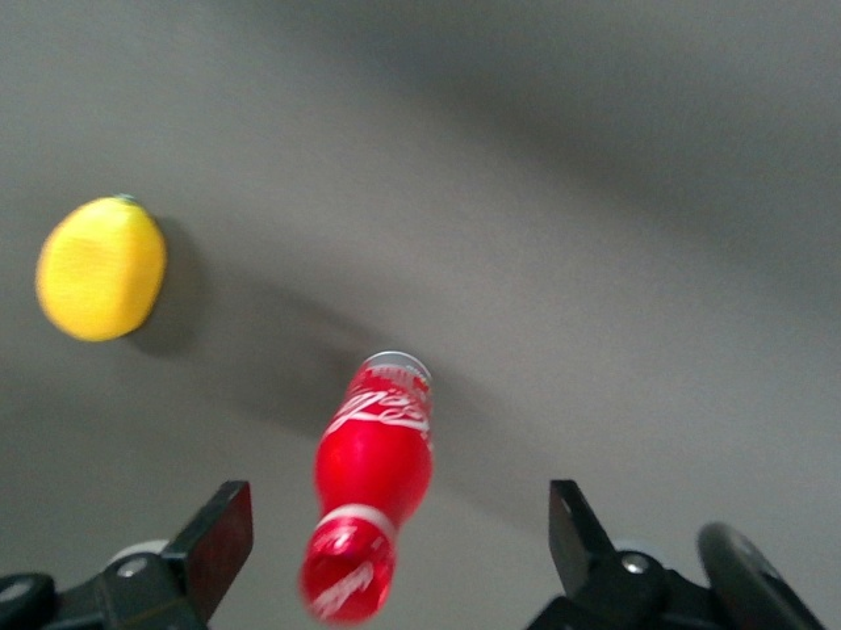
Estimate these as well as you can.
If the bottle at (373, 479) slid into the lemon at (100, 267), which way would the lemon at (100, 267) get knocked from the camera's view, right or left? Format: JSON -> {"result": "left"}
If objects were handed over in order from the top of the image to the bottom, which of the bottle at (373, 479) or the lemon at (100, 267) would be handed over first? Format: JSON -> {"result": "the lemon"}
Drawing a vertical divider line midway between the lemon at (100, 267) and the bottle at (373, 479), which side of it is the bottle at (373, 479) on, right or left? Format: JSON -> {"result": "right"}
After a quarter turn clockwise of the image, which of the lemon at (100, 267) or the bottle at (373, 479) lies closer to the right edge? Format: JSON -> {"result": "the lemon"}
